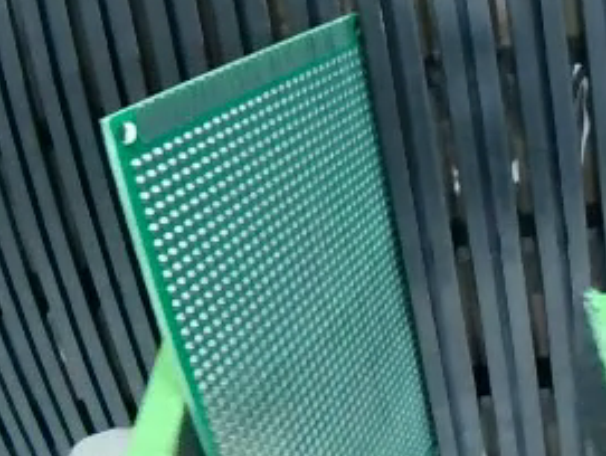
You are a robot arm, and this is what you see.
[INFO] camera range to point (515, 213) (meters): 0.178
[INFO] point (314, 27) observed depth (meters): 0.173
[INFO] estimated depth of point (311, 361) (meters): 0.160
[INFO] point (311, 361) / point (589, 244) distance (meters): 0.071
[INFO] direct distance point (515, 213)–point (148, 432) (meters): 0.099
